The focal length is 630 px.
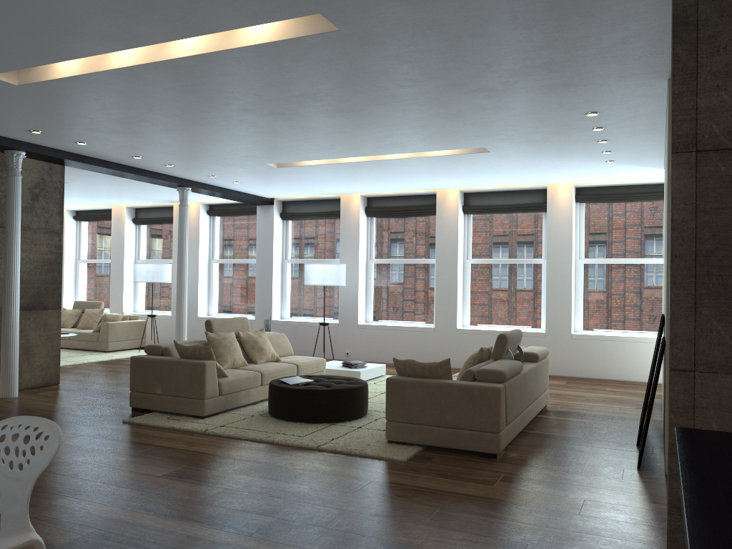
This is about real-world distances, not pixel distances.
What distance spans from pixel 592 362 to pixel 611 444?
4.28m

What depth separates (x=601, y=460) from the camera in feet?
16.8

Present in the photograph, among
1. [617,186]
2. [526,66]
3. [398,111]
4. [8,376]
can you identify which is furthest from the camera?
[617,186]

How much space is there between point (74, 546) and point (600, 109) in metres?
5.20

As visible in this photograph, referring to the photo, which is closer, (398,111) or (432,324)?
(398,111)

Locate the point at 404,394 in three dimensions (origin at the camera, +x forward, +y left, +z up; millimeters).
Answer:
(5425, -333, -1025)

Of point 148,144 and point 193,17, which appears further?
point 148,144

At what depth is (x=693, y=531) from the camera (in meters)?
1.21

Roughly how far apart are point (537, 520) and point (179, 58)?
392 cm

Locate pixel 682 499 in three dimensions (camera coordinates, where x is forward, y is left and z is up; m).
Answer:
(1.42, -0.71, -0.50)

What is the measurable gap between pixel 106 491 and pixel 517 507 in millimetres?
2678

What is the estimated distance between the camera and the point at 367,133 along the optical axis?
265 inches

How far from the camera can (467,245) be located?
11.0m

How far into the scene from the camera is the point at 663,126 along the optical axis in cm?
626

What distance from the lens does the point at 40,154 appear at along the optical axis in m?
7.66

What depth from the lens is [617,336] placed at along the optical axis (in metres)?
9.58

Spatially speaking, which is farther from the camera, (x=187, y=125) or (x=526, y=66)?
(x=187, y=125)

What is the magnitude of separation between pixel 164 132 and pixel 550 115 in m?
4.01

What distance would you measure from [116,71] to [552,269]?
7.22 meters

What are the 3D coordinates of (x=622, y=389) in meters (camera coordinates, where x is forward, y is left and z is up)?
(8.77, -3.55, -1.59)

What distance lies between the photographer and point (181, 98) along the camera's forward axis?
5551mm

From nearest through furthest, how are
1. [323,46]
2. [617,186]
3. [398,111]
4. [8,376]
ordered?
[323,46] < [398,111] < [8,376] < [617,186]

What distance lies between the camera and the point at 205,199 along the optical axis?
1232cm
